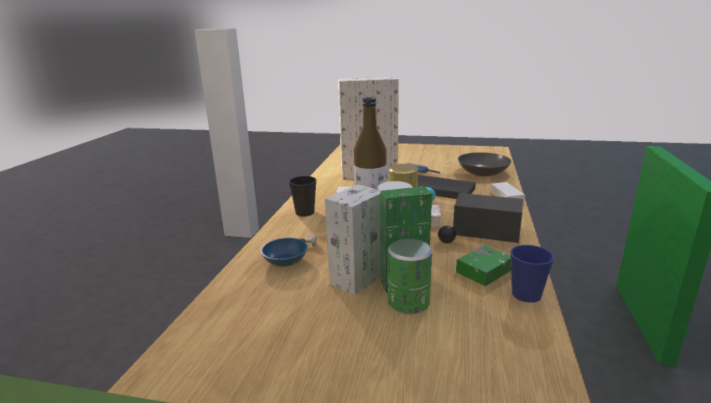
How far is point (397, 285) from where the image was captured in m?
0.768

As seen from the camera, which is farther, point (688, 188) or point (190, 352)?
point (688, 188)

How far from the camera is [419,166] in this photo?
147.5 centimetres

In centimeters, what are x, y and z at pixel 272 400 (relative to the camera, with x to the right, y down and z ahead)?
(-11.1, 26.6, 61.6)

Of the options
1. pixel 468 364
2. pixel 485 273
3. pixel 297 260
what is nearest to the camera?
pixel 468 364

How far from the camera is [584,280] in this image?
2.536 meters

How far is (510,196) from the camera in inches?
47.49

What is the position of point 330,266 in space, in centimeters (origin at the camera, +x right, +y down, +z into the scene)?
(-4.6, 12.1, 86.2)

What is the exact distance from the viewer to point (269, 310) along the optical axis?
807 mm

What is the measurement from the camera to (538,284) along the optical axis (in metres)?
0.788

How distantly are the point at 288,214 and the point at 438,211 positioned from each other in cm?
38.3

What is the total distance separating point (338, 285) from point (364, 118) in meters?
0.385

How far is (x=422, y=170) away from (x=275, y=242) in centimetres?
63.9

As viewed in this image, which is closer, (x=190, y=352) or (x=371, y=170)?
(x=190, y=352)

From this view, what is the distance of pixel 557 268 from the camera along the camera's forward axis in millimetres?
2667

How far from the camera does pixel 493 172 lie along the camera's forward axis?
1.392 m

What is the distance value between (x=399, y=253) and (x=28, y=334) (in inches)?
89.41
